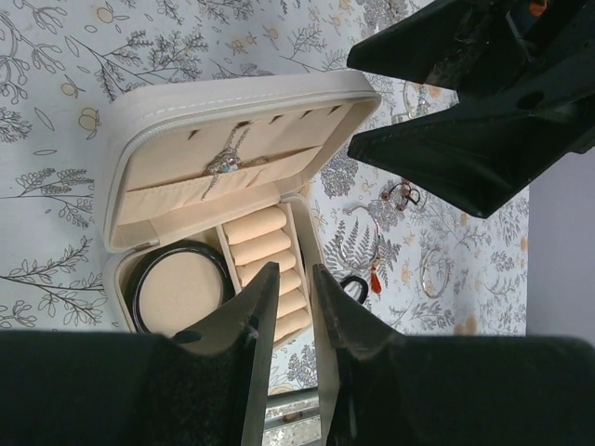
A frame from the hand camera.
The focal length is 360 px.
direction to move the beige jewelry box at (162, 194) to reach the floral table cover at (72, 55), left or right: left
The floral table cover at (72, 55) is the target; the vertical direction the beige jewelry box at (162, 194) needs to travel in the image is up.
